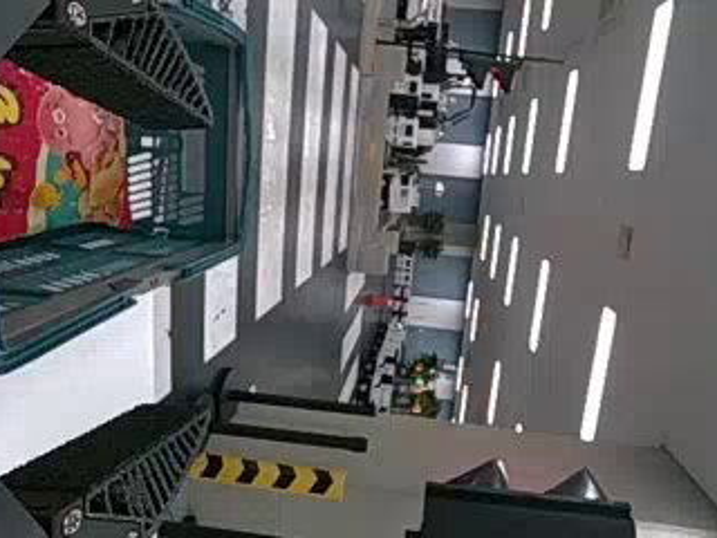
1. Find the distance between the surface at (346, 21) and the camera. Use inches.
192.7 in
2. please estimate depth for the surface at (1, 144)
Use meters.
0.334 m
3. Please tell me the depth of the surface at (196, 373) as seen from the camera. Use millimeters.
2491 mm
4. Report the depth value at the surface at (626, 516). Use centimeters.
158.0 cm
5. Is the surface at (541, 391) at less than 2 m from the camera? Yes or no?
no
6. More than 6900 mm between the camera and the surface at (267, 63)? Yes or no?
no
